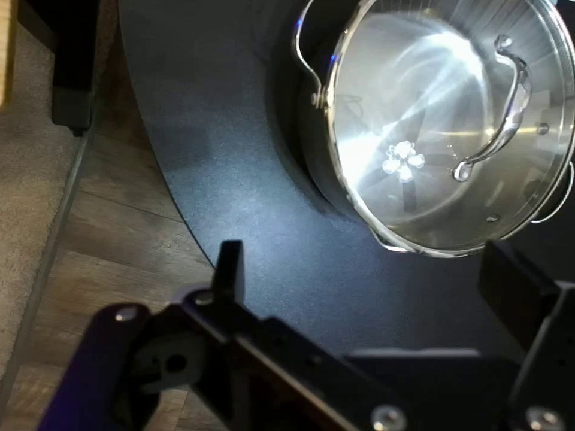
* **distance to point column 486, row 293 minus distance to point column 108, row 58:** -91 centimetres.
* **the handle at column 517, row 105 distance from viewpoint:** 32 centimetres.
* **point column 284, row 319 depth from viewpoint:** 48 centimetres.
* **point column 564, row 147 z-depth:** 42 centimetres.
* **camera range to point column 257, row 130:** 44 centimetres.
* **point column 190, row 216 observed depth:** 44 centimetres.
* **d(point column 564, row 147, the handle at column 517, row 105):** 14 centimetres.
